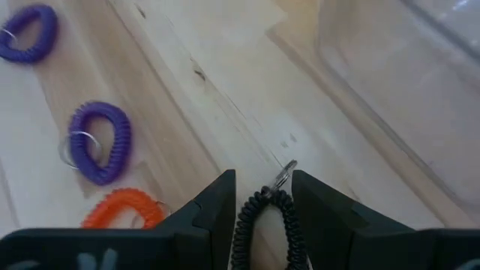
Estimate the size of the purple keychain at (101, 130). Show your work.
Actual span ≈ 4.7 cm
Edge pixels: (87, 178), (110, 105)
Span in pixels = √((110 - 87)² + (178 - 105)²) = 77 px
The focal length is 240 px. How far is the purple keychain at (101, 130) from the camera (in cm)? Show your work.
Distance from the camera = focal length · actual span / span in pixels = 240 · 4.7 / 77 = 14.6 cm
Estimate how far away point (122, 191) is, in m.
0.14
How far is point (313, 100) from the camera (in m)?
0.14
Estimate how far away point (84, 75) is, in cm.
17.4
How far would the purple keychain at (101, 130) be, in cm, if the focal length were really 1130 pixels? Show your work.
Distance from the camera = focal length · actual span / span in pixels = 1130 · 4.7 / 77 = 69.0 cm
